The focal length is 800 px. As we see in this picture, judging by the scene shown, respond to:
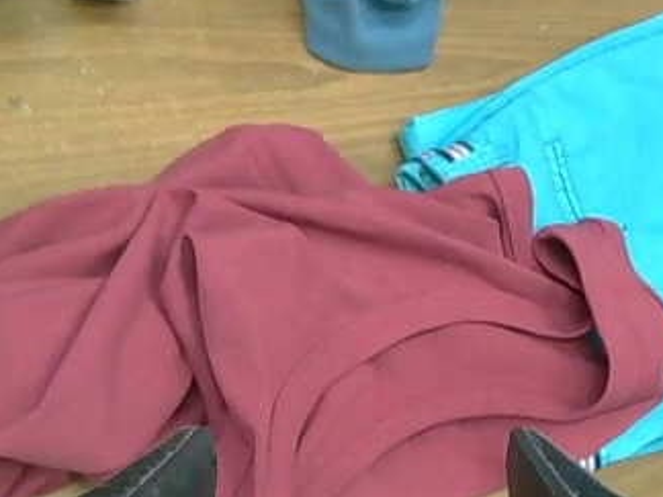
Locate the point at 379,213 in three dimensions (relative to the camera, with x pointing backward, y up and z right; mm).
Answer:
(-398, 16, 24)

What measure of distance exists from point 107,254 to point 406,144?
0.614 feet

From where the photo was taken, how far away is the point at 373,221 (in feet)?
1.299

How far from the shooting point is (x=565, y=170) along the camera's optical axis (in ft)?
1.594

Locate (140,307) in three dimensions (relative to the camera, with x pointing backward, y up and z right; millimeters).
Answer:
(-350, -26, -82)

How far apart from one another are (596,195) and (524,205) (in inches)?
3.88

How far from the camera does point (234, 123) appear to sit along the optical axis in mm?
443

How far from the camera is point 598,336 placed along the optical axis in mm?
425

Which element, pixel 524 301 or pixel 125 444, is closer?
pixel 125 444

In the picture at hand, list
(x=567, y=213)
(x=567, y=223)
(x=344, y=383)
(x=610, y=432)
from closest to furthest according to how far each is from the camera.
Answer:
(x=344, y=383) → (x=610, y=432) → (x=567, y=223) → (x=567, y=213)

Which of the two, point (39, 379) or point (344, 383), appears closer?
point (39, 379)

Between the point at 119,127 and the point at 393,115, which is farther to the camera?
the point at 393,115

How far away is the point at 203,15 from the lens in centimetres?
45.9

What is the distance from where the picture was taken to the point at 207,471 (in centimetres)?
14.1

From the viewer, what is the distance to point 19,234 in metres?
0.364

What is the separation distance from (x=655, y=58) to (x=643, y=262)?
0.472ft

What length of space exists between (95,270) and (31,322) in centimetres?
4.3

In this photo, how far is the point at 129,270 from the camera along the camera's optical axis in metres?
0.352

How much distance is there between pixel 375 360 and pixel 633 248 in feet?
0.666

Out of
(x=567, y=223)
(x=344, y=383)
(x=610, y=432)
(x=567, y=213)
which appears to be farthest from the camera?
(x=567, y=213)

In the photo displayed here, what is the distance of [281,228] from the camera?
0.380 metres

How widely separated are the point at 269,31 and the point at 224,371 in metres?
0.216

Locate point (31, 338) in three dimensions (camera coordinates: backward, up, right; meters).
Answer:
(-0.325, -0.036, -0.118)
